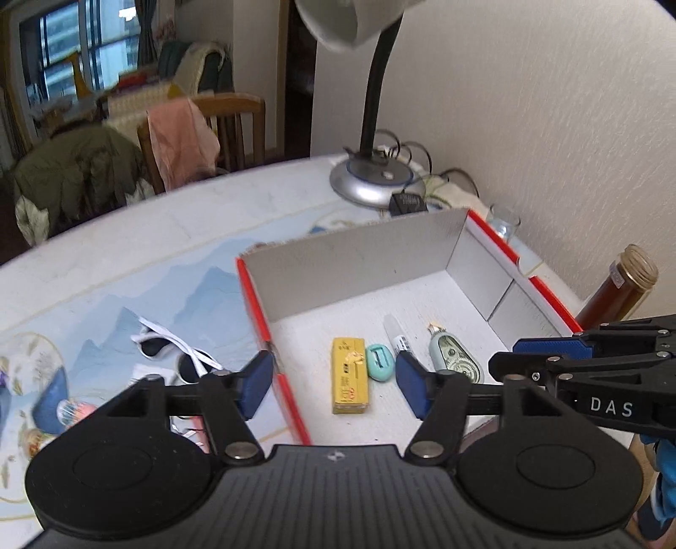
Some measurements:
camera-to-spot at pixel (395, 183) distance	54.2 centimetres.
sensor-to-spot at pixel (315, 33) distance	32.6 centimetres.
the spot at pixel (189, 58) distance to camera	161.6 centimetres.
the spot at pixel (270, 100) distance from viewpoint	190.3 centimetres.
